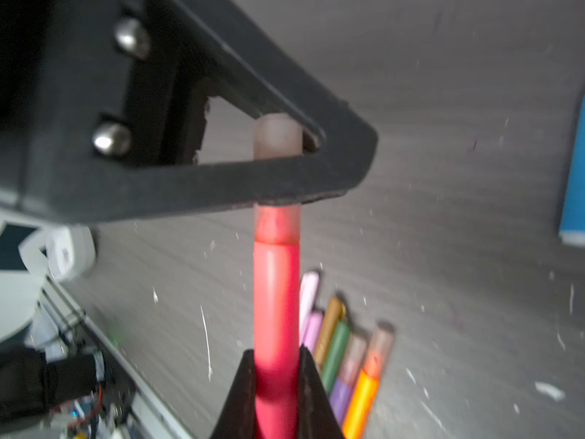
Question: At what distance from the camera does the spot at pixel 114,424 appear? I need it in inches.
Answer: 12.9 in

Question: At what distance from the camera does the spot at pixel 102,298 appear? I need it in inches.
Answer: 16.5 in

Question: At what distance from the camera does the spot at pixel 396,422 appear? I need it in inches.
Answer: 7.9 in

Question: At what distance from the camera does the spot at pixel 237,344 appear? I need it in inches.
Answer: 10.9 in

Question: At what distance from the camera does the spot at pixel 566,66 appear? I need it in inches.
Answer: 7.8 in

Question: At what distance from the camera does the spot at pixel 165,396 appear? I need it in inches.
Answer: 12.3 in

